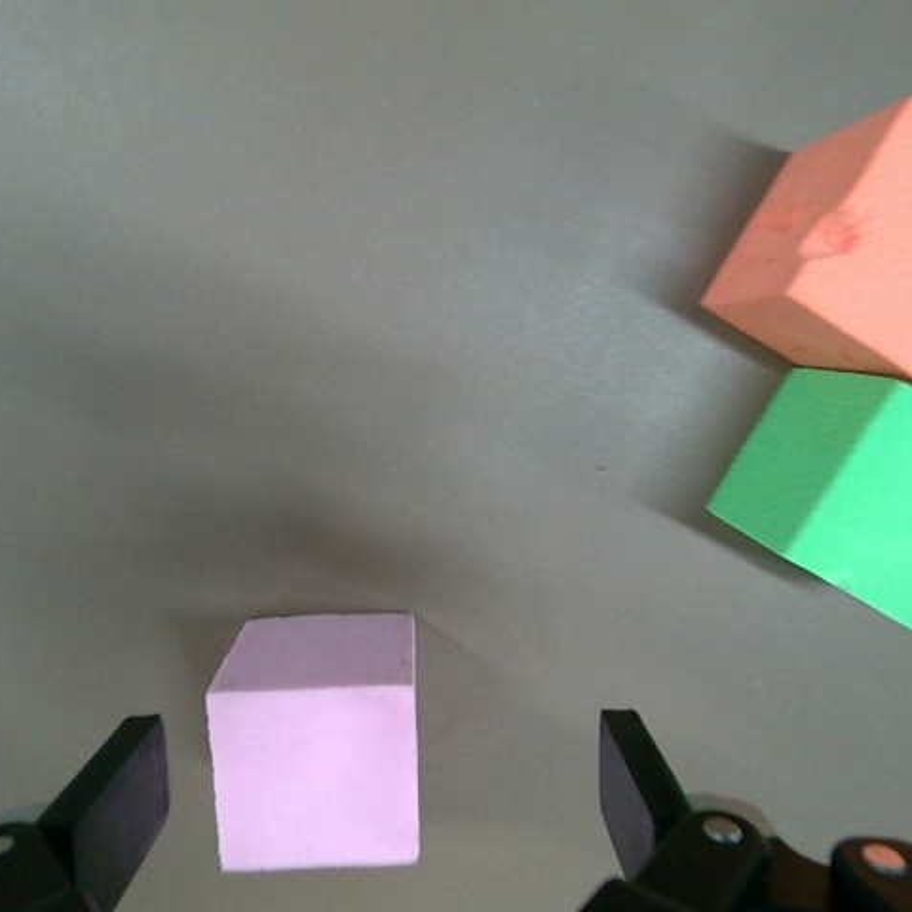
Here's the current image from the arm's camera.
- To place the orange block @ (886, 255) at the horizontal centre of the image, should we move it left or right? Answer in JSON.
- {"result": "left"}
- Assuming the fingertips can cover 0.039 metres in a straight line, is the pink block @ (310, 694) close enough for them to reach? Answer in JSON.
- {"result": false}
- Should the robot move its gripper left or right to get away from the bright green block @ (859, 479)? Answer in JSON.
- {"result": "left"}
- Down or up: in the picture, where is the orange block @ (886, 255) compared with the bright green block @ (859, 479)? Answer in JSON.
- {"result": "up"}
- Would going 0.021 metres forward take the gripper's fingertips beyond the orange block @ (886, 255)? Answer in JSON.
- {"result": false}
